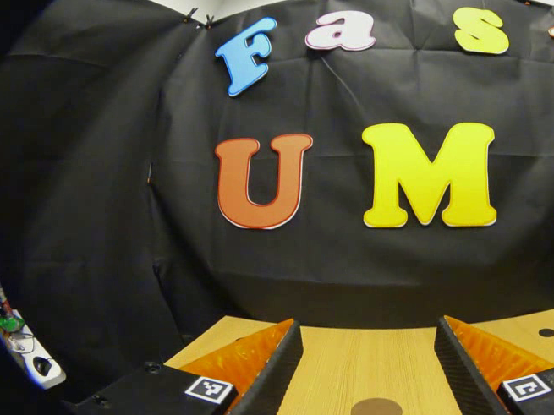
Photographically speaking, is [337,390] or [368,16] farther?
[368,16]

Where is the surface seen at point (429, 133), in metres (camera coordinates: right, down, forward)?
(0.432, -0.258, 0.678)

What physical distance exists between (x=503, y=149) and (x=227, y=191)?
2.981ft

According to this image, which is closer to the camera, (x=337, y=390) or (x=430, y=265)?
(x=337, y=390)

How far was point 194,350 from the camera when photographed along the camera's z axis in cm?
61.8

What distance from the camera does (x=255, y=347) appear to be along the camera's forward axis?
0.389 ft

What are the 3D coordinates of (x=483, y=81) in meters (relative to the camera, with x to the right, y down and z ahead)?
(0.632, -0.498, 0.611)

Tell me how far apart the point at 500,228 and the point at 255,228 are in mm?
770

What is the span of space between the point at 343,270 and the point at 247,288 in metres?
0.348

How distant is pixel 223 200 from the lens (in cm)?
92.3

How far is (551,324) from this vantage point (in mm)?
398

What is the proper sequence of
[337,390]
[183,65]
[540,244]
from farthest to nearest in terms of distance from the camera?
[183,65]
[540,244]
[337,390]

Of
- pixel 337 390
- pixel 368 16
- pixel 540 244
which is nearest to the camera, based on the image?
pixel 337 390

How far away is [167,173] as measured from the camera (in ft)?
3.241

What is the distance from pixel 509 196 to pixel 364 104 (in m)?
0.560

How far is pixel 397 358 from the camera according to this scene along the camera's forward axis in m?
0.518

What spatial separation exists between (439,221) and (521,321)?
18.06 inches

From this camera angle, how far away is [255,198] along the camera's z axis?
2.917ft

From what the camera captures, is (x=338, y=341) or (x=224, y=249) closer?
(x=338, y=341)

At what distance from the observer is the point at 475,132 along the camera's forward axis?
61.1 centimetres

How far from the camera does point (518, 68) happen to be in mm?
549

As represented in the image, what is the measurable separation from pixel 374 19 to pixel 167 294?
1.453 m

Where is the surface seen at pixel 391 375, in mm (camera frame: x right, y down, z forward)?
(211, 427, 452)
